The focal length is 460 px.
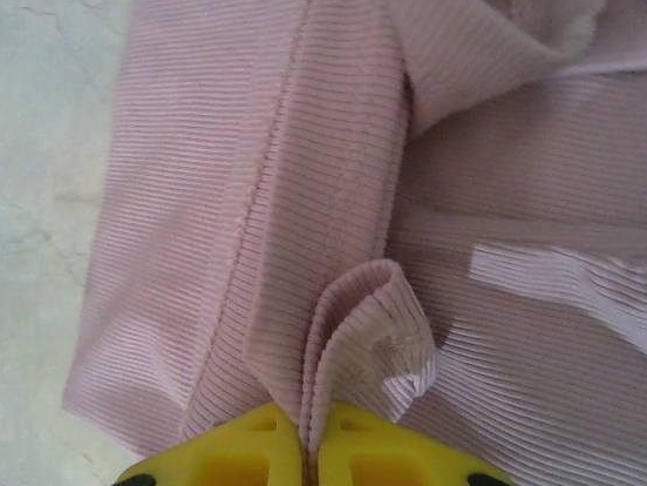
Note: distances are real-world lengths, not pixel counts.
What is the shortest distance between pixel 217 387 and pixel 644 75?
0.375 ft

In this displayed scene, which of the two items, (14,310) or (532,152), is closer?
(532,152)

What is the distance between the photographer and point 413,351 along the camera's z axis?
3.89 inches

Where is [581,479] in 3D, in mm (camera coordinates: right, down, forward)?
(56, 51, 101)

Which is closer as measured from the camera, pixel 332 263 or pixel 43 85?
pixel 332 263

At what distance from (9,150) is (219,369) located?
7.68 inches

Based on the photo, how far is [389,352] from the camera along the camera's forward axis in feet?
0.316

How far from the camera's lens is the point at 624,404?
10.0 cm

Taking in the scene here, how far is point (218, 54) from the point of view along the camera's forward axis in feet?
0.475

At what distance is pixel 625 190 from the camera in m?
0.102

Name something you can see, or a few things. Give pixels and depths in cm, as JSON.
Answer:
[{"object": "ribbed pink cloth", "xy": [368, 322], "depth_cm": 8.9}]

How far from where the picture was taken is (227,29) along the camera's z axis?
144 mm

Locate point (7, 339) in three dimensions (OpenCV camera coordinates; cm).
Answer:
(-15.4, 4.7, 21.5)

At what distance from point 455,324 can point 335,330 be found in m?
0.040

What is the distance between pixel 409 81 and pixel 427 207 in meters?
0.034

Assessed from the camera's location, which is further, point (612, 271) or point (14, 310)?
point (14, 310)

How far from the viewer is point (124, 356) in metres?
0.143

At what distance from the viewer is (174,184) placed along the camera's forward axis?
148 mm
